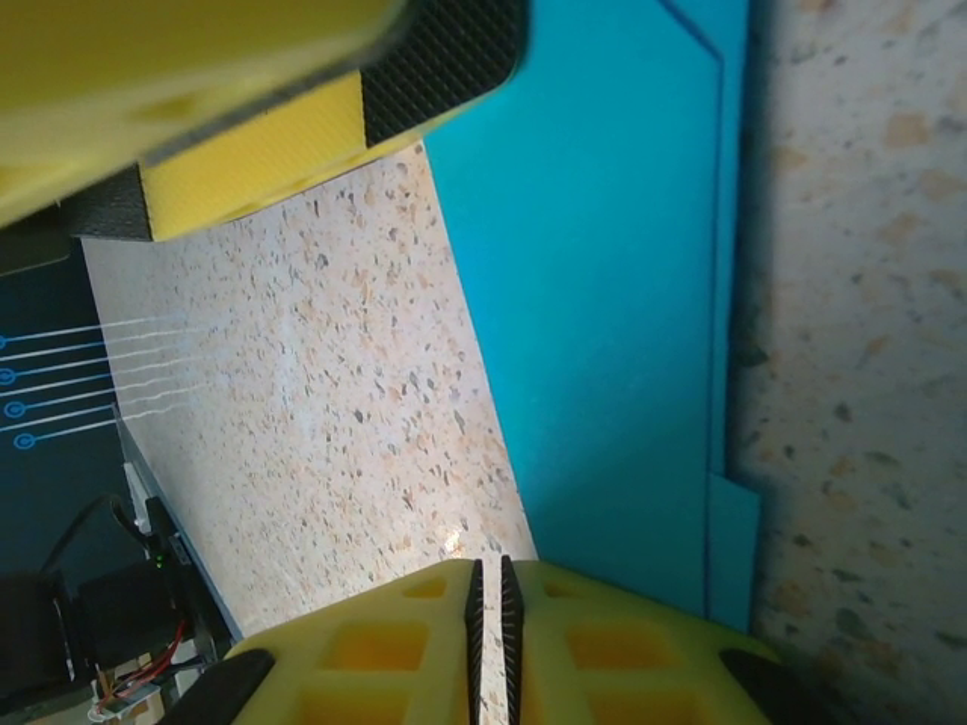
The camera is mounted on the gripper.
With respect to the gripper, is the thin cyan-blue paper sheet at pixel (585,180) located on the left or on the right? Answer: Right
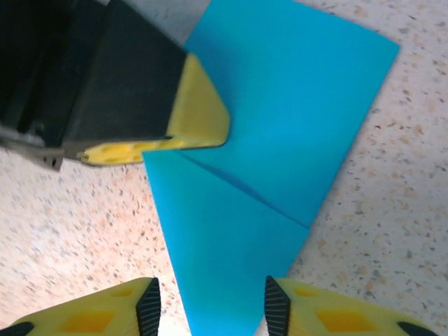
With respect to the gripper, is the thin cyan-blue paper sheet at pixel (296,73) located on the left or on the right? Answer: Right
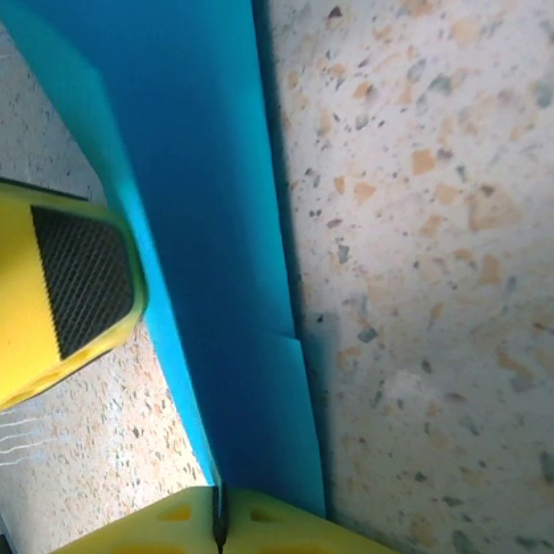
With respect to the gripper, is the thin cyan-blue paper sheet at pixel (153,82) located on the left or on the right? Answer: Left
